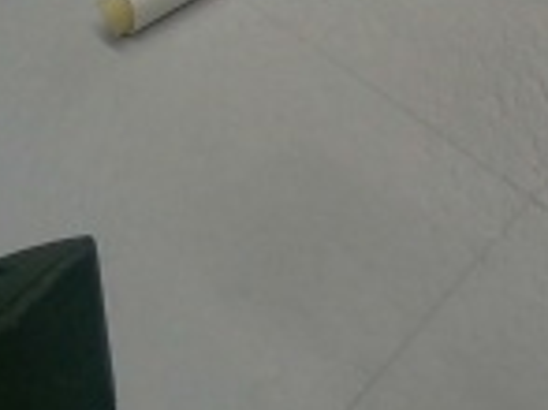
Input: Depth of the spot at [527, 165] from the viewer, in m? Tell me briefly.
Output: Its depth is about 0.187 m.
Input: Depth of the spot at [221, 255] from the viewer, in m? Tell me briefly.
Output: Its depth is about 0.197 m.
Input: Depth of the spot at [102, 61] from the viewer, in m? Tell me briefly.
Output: Its depth is about 0.232 m.
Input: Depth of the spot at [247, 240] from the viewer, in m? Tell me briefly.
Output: Its depth is about 0.198 m.
